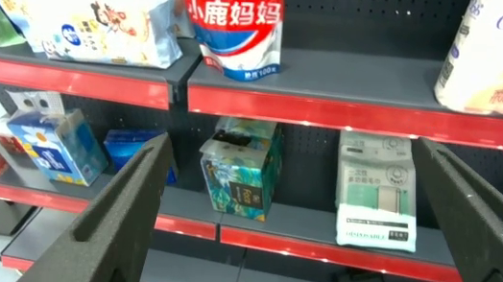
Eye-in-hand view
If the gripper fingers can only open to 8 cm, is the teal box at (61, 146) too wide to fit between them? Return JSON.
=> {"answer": true}
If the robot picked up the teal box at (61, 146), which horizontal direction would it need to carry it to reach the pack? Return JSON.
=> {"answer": "right"}
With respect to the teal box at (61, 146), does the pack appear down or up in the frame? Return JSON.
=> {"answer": "up"}
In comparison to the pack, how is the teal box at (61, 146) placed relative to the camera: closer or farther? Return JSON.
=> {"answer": "farther"}
